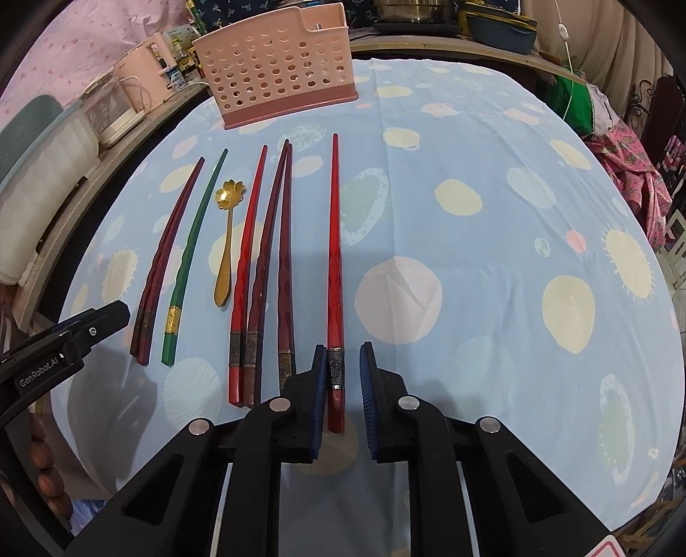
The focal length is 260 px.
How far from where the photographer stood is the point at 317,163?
206 millimetres

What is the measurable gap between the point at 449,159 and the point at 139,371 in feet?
0.933

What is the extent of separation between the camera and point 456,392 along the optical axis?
0.108 metres

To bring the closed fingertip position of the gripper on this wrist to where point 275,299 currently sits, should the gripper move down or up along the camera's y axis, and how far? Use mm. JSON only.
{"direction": "up", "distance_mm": 30}

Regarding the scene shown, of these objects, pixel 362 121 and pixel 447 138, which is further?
pixel 362 121

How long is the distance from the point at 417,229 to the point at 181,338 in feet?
0.540

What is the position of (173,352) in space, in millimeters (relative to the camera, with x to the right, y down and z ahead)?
(-109, 41, 141)

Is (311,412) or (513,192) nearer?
(311,412)

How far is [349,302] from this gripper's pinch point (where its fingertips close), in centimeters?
3.1

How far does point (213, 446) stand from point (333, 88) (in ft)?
1.184

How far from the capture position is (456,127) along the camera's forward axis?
0.688ft

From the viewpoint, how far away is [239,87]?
0.793ft

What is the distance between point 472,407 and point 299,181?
194mm

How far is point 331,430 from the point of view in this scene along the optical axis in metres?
0.108

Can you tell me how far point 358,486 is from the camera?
94 mm

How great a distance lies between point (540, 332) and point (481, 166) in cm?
13.8

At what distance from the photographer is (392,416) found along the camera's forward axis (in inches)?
2.90

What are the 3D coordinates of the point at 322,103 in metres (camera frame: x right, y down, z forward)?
(-0.028, -0.232, 0.276)

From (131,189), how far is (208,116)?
182mm

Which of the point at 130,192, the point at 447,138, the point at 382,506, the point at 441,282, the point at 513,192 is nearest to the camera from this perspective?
the point at 382,506

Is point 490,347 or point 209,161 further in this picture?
point 209,161

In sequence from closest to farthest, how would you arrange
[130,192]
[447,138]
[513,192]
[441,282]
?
[441,282] < [513,192] < [447,138] < [130,192]

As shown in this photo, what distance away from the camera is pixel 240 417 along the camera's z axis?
11.8 cm

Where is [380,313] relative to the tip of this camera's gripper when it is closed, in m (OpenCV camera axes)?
(0.017, -0.024, 0.005)

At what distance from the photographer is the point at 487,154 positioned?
184mm

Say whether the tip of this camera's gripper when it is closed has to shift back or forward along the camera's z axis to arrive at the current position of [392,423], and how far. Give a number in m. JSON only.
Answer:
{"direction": "back", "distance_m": 0.058}

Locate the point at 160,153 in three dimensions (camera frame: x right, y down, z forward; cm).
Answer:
(-30.4, -22.2, 31.7)
